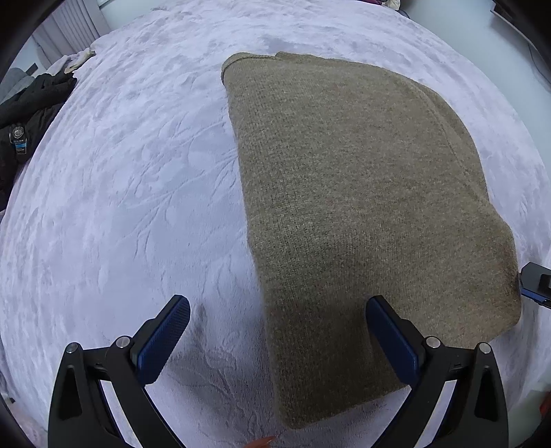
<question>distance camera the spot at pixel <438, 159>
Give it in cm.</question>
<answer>Roughly 11.9 cm.</answer>
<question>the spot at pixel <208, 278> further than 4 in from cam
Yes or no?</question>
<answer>Yes.</answer>
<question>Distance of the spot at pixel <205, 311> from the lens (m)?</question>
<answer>0.121 m from the camera.</answer>
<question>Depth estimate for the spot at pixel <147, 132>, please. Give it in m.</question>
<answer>Around 0.169 m.</answer>
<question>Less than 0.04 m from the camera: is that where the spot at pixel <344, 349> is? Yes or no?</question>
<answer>No.</answer>
